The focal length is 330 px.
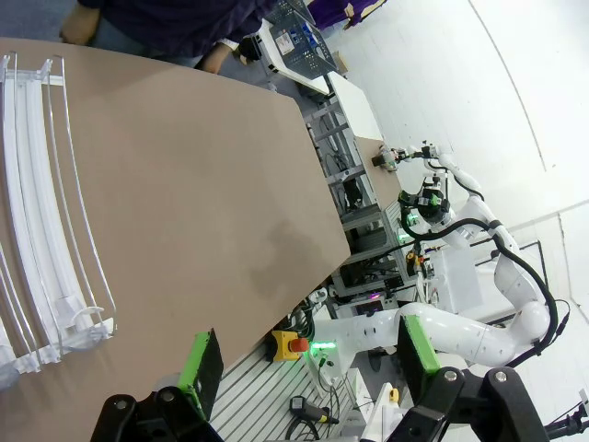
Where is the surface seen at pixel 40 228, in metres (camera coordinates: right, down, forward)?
(-0.315, -0.011, 0.316)

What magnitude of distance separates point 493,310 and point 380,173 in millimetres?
1651

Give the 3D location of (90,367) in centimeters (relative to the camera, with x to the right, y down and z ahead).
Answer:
(-25.8, 15.9, 33.0)

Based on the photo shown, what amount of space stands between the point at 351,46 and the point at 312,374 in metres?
3.916

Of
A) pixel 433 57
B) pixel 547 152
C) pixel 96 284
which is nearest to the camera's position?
pixel 96 284

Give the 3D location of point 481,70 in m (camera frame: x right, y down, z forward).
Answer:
(2.030, -1.888, 3.036)

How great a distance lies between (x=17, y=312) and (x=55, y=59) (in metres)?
0.375

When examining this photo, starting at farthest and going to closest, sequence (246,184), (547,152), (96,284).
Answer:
(547,152)
(246,184)
(96,284)

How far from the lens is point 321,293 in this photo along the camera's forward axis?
1.132m

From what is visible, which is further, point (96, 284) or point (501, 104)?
point (501, 104)

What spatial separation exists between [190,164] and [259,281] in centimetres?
27.2

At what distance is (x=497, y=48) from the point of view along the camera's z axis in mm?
2892

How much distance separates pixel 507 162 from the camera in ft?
10.310

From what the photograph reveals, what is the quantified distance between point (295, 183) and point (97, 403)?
76.7cm

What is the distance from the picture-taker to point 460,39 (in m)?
3.050

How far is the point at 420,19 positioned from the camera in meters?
3.196

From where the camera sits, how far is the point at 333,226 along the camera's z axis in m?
1.103

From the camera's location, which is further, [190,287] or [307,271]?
[307,271]

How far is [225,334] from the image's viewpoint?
21.86 inches

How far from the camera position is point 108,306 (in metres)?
0.380

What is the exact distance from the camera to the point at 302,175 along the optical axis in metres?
1.002

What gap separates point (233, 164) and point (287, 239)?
234mm

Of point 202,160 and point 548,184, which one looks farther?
point 548,184
